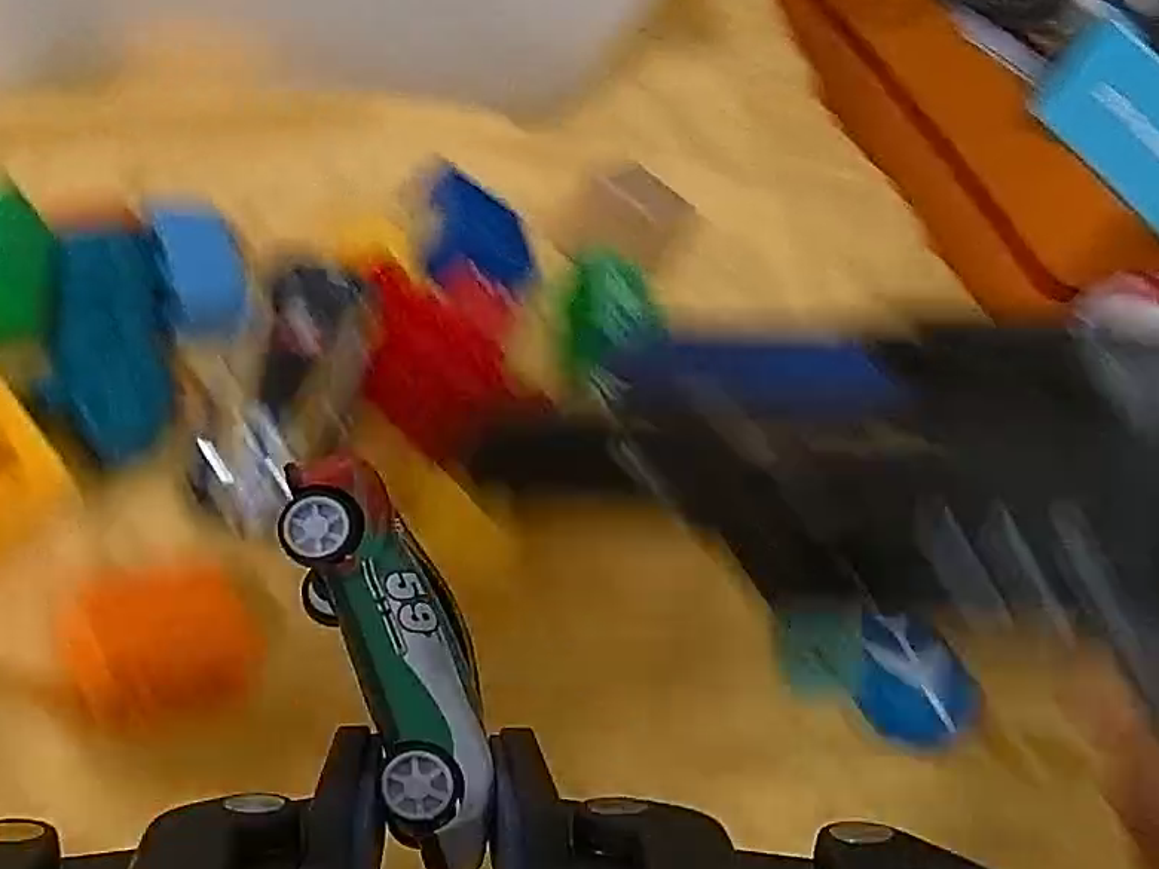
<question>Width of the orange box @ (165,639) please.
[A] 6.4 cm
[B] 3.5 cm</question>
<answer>B</answer>
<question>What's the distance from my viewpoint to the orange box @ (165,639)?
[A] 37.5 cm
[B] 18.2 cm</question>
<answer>B</answer>
